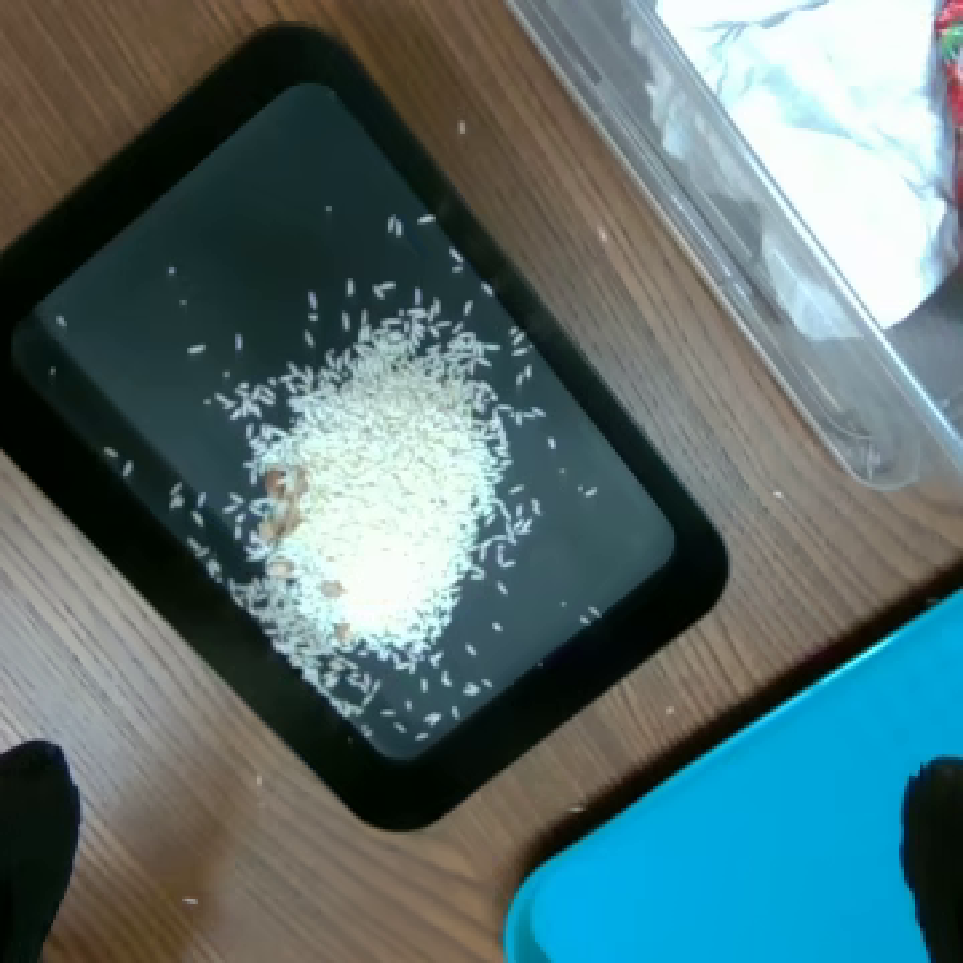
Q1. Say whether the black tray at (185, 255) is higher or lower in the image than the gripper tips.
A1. higher

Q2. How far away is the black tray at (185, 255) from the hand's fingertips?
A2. roughly 30.3 centimeters

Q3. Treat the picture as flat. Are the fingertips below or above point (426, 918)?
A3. above

